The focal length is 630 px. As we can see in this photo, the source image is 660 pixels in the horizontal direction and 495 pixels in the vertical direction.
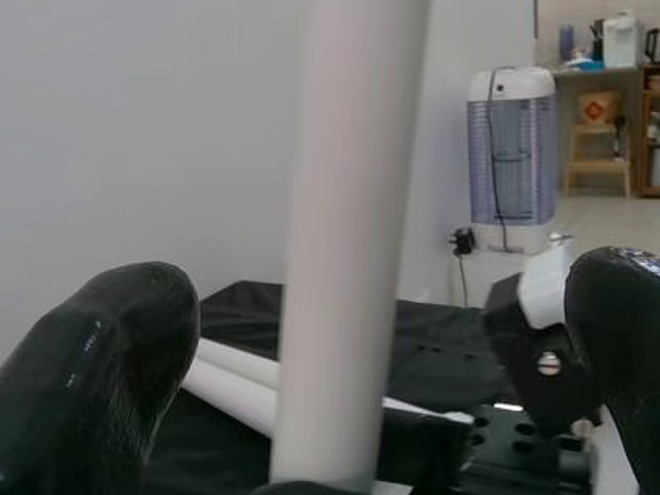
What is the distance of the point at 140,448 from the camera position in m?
0.080

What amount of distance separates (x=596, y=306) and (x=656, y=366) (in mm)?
15

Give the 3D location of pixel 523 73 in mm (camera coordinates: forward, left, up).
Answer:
(1160, -362, 326)

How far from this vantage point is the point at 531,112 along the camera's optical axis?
45.48 inches

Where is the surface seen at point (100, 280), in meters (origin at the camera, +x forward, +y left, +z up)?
(0.088, 0.032, -0.005)

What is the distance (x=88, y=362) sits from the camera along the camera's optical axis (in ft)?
0.219

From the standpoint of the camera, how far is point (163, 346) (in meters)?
0.086

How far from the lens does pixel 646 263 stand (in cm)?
8.6

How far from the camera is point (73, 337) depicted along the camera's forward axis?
2.71 inches

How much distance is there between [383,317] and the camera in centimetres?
17.1

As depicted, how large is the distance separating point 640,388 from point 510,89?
1.161 metres

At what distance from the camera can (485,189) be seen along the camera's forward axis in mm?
1243

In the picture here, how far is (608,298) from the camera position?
0.089 metres

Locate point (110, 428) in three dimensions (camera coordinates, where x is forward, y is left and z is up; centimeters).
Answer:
(7.0, 2.5, -2.0)
